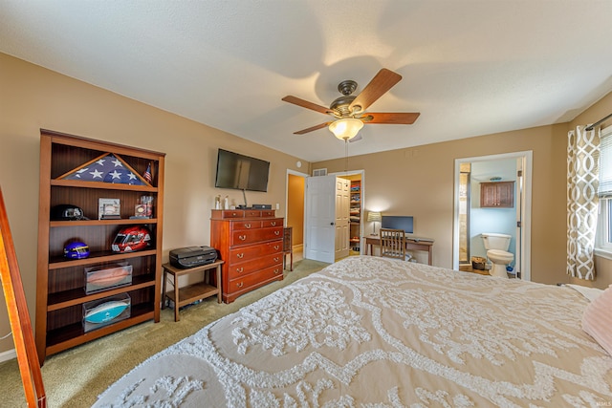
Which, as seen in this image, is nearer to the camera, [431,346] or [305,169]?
[431,346]

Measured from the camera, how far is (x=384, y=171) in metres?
4.23

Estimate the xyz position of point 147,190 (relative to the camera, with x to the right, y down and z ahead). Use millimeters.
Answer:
(-1694, -143, 2143)

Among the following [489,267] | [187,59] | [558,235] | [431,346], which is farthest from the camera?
[489,267]

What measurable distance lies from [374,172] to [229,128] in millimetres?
2985

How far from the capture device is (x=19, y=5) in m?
1.26

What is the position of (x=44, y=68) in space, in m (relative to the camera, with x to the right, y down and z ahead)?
(-2.39, -1.24, 1.83)

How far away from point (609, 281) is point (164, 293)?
4.76m

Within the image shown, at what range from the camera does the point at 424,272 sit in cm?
171

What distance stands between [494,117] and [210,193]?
411cm

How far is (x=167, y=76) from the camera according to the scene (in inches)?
76.0

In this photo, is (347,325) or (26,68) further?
(26,68)

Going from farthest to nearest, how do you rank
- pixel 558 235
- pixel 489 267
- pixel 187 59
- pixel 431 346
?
pixel 489 267
pixel 558 235
pixel 187 59
pixel 431 346

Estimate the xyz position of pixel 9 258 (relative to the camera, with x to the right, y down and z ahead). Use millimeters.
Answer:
(-1278, 235, 861)

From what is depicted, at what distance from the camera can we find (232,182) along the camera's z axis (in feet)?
10.6

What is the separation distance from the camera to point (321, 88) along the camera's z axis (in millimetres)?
2049

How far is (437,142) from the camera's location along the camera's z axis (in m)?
3.67

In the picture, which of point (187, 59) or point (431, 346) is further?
point (187, 59)

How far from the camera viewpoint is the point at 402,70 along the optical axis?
5.87 feet

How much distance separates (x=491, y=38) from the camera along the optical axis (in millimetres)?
1454

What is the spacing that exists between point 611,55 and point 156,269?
451 centimetres

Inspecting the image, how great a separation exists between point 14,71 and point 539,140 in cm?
599

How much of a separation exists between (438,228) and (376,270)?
8.82 ft
